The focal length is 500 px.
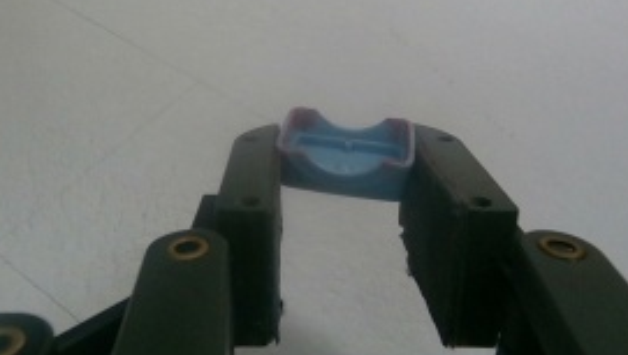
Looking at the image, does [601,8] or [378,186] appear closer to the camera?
[378,186]

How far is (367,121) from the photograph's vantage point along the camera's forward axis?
0.642ft

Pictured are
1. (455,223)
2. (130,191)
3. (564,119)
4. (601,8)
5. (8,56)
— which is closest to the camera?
(455,223)

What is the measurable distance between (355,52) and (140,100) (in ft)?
0.314

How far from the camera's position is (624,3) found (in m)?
0.291

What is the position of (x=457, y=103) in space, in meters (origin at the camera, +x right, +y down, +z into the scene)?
(0.060, -0.031, 0.211)

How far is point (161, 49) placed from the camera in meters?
0.202

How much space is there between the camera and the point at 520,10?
267 millimetres

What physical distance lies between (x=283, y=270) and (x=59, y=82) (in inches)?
4.37

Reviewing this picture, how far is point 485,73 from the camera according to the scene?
227 mm

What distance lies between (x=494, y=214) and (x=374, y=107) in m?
0.141

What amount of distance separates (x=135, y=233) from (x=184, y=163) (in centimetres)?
3.0

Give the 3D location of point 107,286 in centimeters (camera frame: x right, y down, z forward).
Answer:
(-5.7, 3.0, 13.9)

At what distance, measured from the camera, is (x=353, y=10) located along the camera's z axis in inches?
9.53

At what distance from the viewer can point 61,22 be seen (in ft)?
0.664

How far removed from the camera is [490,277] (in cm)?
6.7

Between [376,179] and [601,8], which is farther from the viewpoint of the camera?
[601,8]

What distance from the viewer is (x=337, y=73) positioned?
0.211 meters

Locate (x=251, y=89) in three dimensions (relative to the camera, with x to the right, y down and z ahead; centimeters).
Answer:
(-2.5, -3.5, 19.6)

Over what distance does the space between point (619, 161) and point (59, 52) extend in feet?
0.747

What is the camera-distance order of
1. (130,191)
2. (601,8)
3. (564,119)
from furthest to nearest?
(601,8)
(564,119)
(130,191)

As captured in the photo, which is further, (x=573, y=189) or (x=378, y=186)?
(x=573, y=189)
